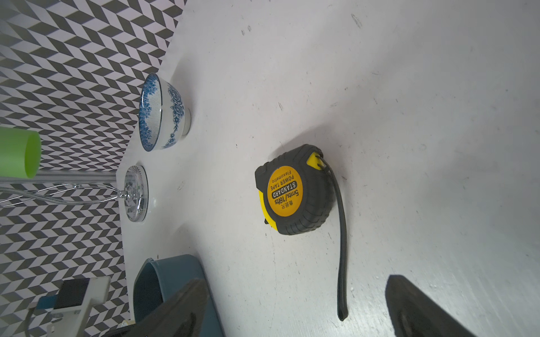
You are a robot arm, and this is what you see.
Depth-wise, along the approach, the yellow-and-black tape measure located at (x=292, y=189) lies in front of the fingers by 7 centimeters.
